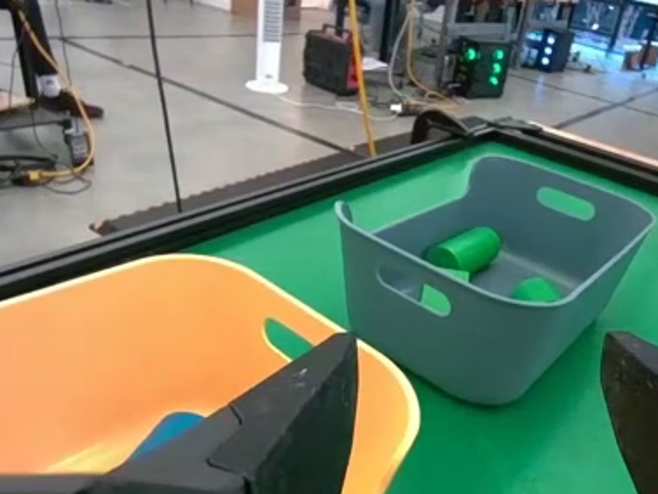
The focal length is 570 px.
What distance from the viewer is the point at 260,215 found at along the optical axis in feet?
1.618

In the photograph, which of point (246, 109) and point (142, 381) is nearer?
point (142, 381)

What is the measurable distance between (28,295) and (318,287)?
0.205 metres

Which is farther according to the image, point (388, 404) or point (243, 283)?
point (243, 283)

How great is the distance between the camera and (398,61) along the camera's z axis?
463.7cm

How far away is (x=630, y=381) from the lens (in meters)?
0.085

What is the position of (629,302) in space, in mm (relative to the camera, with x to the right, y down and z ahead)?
(241, 45, 423)

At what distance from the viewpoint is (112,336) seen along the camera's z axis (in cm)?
26.3

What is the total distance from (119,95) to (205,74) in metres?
0.794

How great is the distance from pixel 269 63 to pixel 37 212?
2.382 metres

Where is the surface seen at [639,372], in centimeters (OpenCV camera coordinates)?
(4.9, 2.0, 8.2)

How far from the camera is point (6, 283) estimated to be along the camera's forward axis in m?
0.364

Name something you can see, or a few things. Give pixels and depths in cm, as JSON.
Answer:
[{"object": "grey bin", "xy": [561, 325], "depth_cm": 28.0}]

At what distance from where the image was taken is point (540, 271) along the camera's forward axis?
439mm

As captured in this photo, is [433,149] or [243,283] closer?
[243,283]

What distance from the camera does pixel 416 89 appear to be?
457.2cm

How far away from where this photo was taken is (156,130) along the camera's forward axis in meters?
3.395

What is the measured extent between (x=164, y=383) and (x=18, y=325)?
0.068 meters
